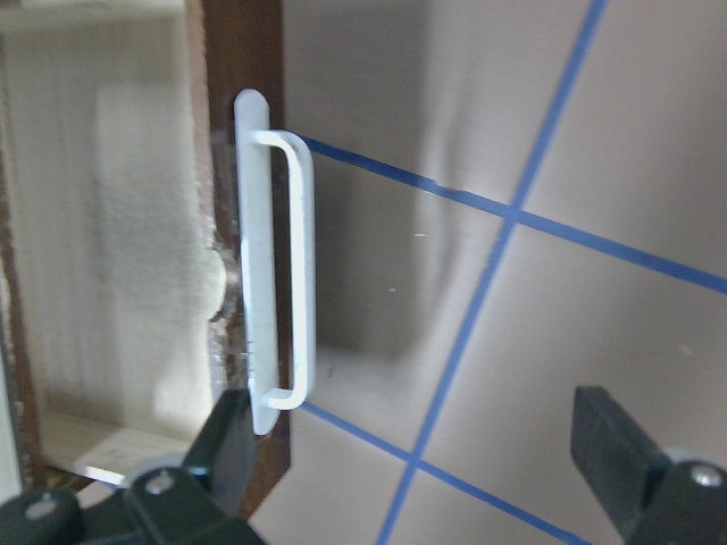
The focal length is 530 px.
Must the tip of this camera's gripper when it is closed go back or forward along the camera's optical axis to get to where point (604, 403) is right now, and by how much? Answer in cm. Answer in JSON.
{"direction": "back", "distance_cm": 2.9}

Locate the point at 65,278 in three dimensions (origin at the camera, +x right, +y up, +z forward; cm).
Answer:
(-23.2, -0.6, 40.1)

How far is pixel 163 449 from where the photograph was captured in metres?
0.392

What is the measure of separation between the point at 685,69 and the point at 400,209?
0.210m

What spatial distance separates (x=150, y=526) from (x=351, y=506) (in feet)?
1.522

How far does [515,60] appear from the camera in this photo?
364mm

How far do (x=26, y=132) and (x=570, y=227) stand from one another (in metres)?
0.394

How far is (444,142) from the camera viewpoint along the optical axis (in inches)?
15.57

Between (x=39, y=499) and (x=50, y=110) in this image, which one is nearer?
(x=39, y=499)

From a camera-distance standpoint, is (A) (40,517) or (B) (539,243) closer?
(A) (40,517)

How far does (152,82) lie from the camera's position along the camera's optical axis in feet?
1.103

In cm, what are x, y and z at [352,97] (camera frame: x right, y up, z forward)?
(-1.5, 13.5, 41.4)

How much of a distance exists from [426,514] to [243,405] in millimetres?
402

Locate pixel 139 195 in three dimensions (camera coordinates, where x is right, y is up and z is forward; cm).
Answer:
(-15.8, 5.1, 36.0)

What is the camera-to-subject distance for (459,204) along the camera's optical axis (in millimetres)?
403

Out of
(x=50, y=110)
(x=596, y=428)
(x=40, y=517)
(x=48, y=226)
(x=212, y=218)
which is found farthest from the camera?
(x=48, y=226)

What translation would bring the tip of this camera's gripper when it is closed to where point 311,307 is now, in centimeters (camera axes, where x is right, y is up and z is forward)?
(-4.6, 1.8, 14.5)

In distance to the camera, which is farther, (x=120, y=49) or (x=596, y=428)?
(x=120, y=49)

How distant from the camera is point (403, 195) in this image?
0.418 metres

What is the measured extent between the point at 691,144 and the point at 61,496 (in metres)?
0.374

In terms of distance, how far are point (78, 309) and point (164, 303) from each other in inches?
3.28

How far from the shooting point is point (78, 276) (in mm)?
395

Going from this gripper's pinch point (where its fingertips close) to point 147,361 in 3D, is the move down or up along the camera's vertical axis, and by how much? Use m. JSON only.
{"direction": "down", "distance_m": 0.029}

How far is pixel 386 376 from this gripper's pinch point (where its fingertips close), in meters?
0.308

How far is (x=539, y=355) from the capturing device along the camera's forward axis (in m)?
0.407

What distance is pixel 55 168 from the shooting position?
37.9 cm

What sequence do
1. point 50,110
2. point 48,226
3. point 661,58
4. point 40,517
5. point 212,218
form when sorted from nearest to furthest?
1. point 40,517
2. point 212,218
3. point 661,58
4. point 50,110
5. point 48,226
